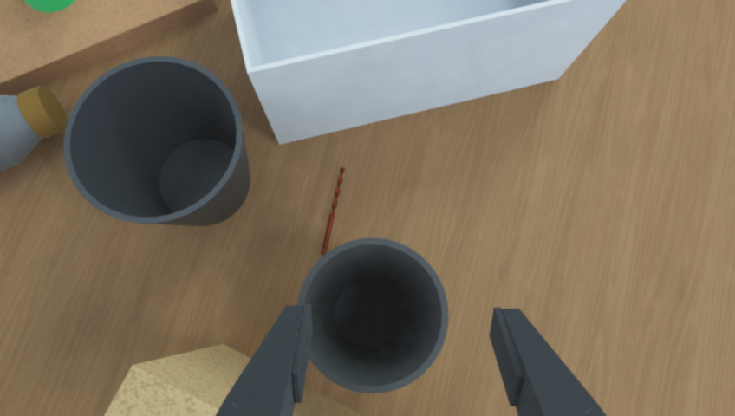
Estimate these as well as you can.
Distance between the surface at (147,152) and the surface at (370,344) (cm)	18.4 centimeters
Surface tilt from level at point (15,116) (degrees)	30 degrees
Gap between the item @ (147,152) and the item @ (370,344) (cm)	6.3 centimeters
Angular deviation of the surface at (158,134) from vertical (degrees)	9 degrees
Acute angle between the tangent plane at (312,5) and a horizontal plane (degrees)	0 degrees
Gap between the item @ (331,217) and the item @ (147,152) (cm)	5.6 centimeters
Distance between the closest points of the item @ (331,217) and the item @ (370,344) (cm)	2.2 centimeters
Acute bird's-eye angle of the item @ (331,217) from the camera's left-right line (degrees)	78 degrees
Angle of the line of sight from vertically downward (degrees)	12 degrees
